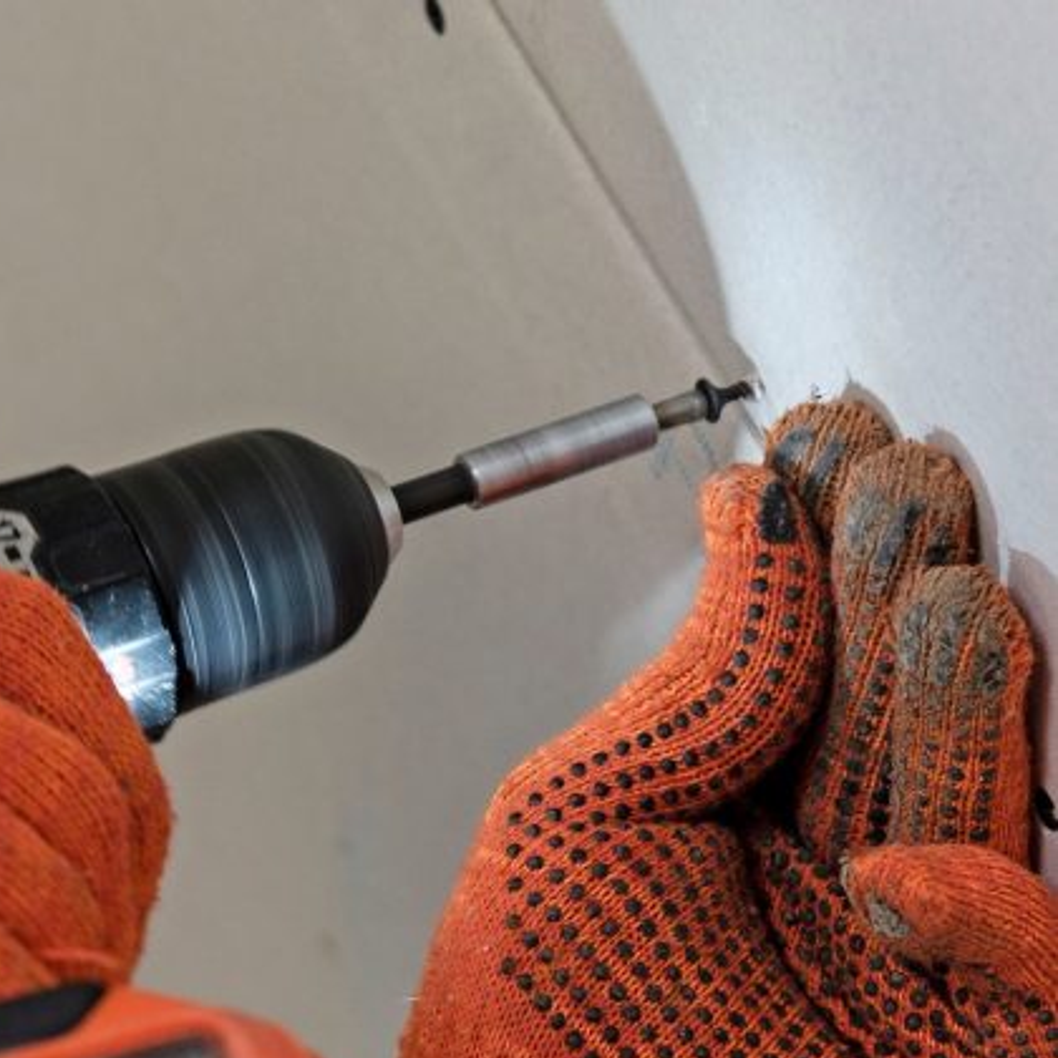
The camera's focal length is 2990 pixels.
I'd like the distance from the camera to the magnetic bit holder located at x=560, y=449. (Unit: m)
approx. 0.589 m
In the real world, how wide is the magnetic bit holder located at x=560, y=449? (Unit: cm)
approx. 1.1 cm
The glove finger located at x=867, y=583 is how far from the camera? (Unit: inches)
approx. 20.9 in
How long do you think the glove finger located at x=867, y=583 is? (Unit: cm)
approx. 7.7 cm
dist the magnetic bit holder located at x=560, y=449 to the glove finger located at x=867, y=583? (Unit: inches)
approx. 3.3 in
